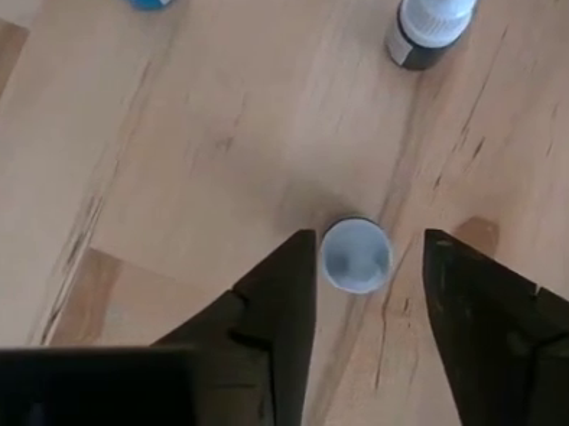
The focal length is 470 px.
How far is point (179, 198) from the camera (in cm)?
14.5
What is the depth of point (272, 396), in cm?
6.1
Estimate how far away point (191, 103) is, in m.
0.147
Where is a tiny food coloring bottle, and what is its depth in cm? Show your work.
Pixel: (355, 257)
Edges: (356, 218), (356, 293)
Apparent span = 293 - 218 = 75 px
Real span ≈ 1.7 cm
Distance from the camera = focal length * real span / apparent span = 470 * 1.7 / 75 = 10.7 cm
